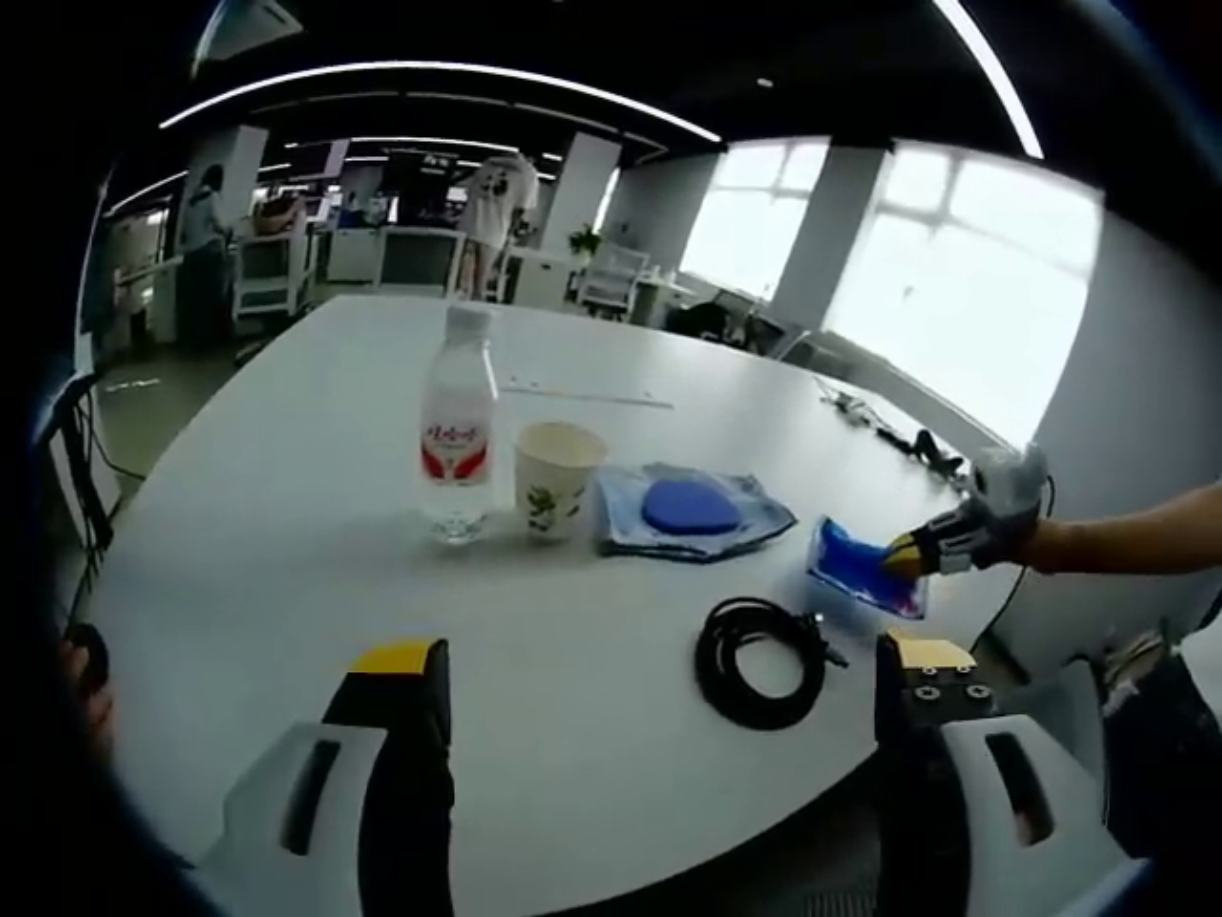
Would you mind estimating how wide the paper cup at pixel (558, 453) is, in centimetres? About 5.5 cm, judging by the image.
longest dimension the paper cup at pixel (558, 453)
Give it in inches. That's around 3.5 in.
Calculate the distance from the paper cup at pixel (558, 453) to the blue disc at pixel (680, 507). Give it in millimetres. Looks like 152 mm.
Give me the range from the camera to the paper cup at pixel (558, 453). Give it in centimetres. About 29.3 cm.
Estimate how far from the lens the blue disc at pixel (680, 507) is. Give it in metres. Roughly 0.400 m.
